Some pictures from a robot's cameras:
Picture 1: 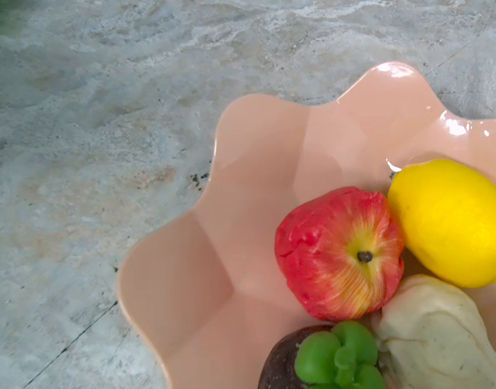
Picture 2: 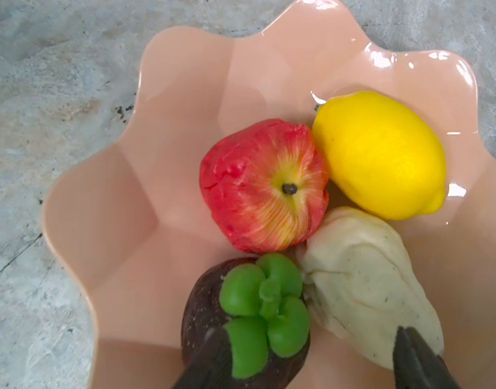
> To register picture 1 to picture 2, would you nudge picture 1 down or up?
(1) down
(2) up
2
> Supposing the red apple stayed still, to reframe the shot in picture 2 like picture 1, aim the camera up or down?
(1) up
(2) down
1
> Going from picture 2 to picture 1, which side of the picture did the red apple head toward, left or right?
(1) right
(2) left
1
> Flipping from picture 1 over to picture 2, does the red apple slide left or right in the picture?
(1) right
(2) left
2
